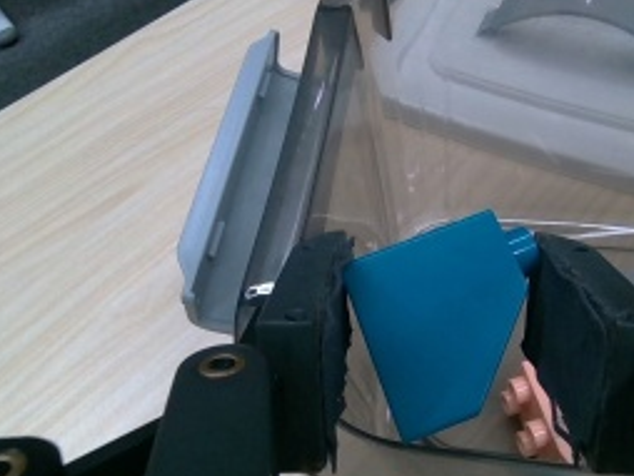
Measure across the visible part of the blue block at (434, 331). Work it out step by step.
Physical size ≈ 2.9 cm
Endpoints: (370, 355), (524, 299)
Size in the image = √((524 - 370)² + (355 - 299)²) = 164 px
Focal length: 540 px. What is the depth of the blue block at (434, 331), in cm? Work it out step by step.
Depth = focal length × physical size / size in the image = 540 × 2.9 / 164 = 9.5 cm
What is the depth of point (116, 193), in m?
0.292
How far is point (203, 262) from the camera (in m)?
0.124
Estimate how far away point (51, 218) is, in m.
0.285
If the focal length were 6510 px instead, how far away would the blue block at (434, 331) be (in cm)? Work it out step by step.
Depth = focal length × physical size / size in the image = 6510 × 2.9 / 164 = 115.1 cm
